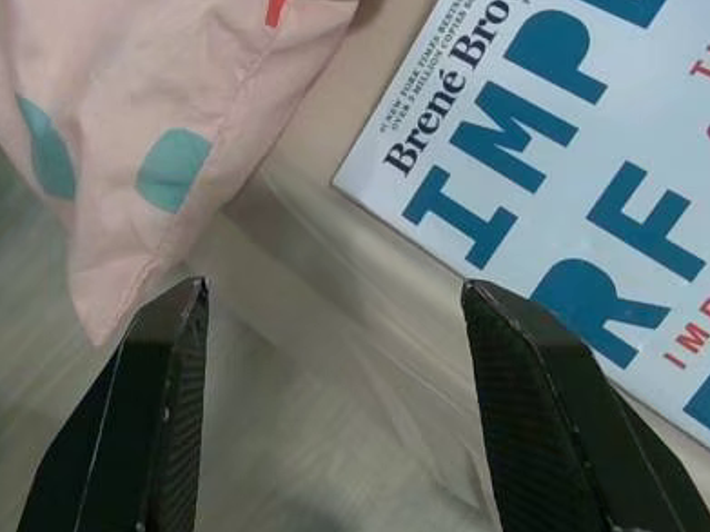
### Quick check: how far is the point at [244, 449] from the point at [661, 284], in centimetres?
~53.0 cm

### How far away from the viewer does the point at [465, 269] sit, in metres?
~0.294 m

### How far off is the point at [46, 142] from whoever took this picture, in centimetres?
~27.2 cm

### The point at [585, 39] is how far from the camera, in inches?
~10.9 in

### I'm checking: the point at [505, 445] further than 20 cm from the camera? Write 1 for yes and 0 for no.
0

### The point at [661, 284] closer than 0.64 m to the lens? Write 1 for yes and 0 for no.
1

